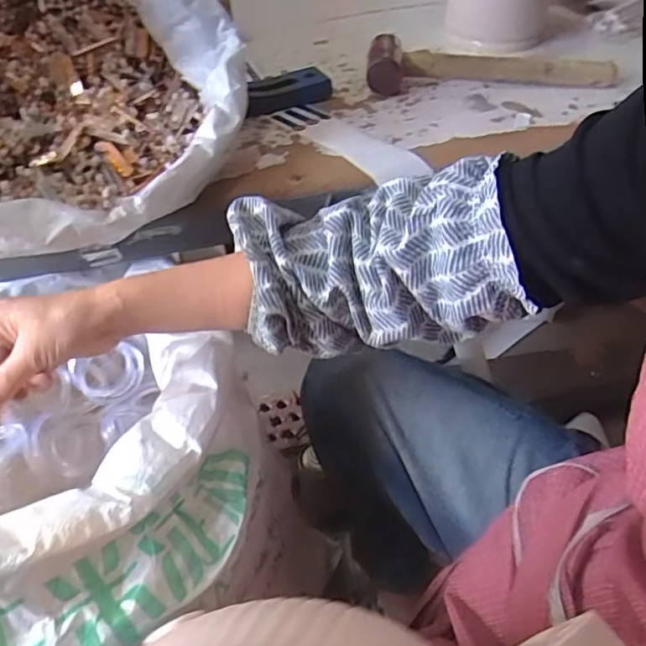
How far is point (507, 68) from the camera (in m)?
0.661
